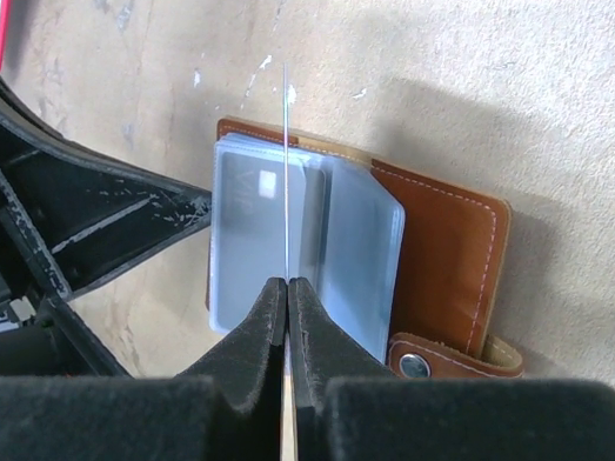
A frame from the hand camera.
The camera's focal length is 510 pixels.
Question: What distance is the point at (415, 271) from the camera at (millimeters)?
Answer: 174 mm

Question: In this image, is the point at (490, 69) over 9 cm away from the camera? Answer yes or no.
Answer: yes

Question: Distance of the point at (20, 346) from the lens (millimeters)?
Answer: 413 mm

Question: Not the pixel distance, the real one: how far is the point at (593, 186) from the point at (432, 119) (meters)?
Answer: 0.054 m

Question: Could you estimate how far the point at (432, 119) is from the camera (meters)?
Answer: 0.172 m

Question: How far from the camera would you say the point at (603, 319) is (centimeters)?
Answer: 14.3 cm

